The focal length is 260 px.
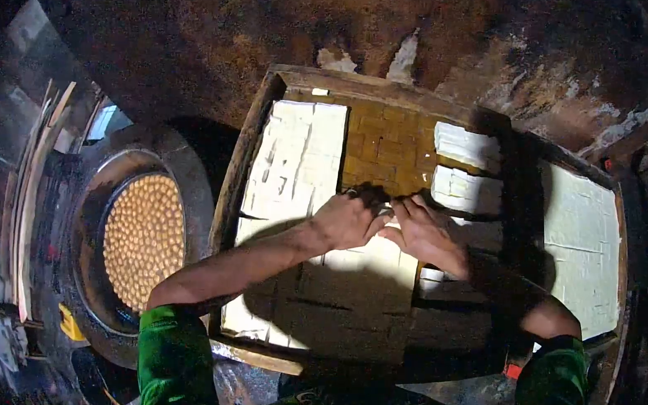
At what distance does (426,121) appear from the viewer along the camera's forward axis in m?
0.56

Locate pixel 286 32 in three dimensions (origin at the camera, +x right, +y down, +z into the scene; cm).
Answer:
(-14.3, -57.2, 72.3)

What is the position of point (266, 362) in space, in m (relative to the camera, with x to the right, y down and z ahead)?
(-0.105, 0.268, 0.364)

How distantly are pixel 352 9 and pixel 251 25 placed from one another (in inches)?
13.70

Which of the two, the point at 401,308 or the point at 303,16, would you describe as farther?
the point at 303,16

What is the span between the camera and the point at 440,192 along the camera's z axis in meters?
0.46

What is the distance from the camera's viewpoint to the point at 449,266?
35.8 centimetres

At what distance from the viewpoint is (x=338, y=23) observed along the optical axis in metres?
0.67

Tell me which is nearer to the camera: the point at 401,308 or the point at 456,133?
the point at 401,308

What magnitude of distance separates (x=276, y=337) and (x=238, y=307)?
0.287 feet

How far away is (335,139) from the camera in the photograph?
502 millimetres

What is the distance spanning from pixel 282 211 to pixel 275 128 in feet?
0.59

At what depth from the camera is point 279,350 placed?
39.5 cm

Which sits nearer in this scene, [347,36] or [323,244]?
[323,244]

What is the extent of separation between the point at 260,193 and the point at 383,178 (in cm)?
24.6

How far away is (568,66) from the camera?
1.660ft

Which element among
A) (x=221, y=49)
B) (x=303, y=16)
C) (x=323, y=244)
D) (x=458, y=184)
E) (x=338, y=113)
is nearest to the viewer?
(x=323, y=244)

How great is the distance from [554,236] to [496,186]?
0.24 meters

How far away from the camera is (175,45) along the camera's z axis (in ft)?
2.82

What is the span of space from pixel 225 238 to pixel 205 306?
7.16 inches

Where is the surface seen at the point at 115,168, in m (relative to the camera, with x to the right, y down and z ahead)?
(-1.257, -0.205, 1.138)

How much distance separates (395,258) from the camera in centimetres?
44.0

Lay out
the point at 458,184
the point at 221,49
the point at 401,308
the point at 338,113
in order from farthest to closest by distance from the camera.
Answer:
the point at 221,49, the point at 338,113, the point at 458,184, the point at 401,308
